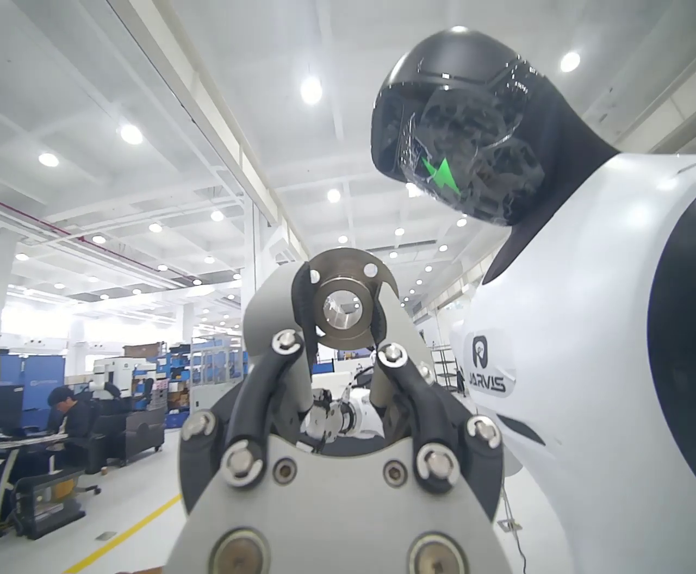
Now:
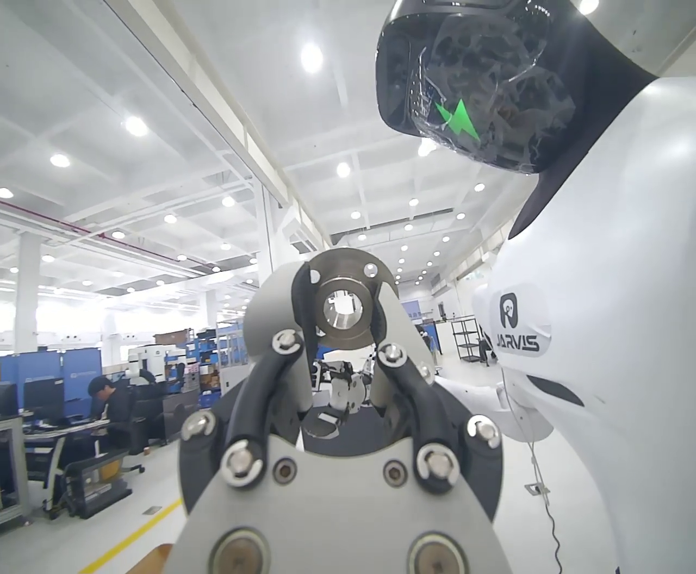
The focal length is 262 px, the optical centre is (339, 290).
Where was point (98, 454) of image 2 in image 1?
[52, 471]
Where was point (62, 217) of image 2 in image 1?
[43, 216]
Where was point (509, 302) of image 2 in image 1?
[480, 344]
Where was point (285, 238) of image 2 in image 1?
[271, 257]
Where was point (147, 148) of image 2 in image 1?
[139, 156]
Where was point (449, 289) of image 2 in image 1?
[430, 317]
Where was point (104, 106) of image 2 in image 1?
[101, 111]
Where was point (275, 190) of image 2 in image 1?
[266, 209]
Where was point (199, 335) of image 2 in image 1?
[172, 349]
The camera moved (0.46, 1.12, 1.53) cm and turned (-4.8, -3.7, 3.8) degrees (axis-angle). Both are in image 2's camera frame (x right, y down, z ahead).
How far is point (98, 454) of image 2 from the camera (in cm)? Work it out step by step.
Match in image 1: (52, 471)
Lens distortion: too large to triangulate
Estimated depth ≈ 229.6 cm
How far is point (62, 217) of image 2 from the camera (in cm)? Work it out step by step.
Match in image 1: (43, 216)
Lens distortion: too large to triangulate
Estimated depth ≈ 424.2 cm
